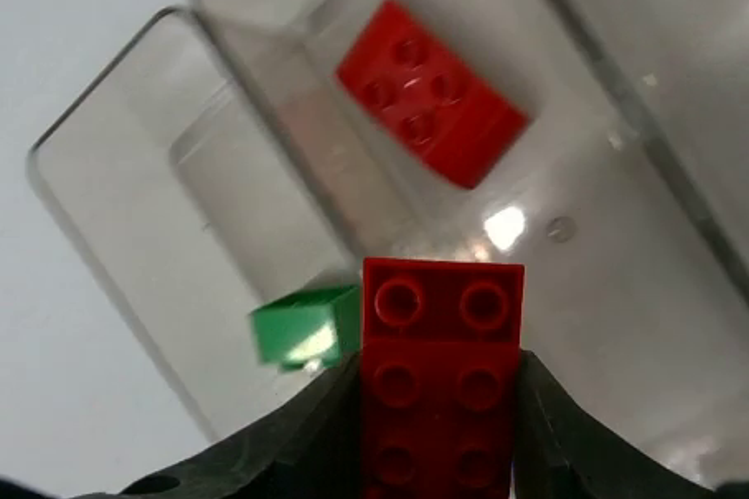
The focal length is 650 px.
Q1. Which side of the green lego at x=307, y=326 is its far side from the gripper, left or right, as the camera sees it?
A1. Left

Q2. Cropping away the lower part of the picture bit by bit, which of the red lego at x=403, y=75 or the green lego at x=307, y=326 is the last to remain?
A2. The red lego

Q3. When listing objects in order starting from the image's left edge, does the green lego at x=307, y=326 come before or after the gripper?
A3. Before

